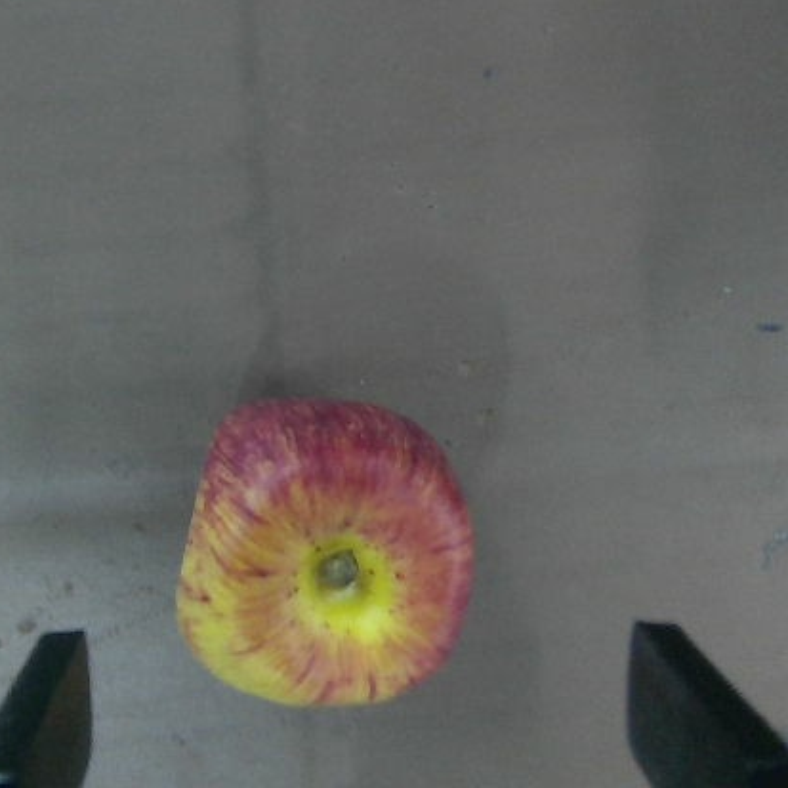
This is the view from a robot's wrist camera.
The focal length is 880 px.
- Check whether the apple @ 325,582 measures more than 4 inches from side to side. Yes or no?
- no
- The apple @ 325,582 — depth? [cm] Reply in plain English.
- Along the camera's viewing axis, the apple @ 325,582 is 17.9 centimeters out.
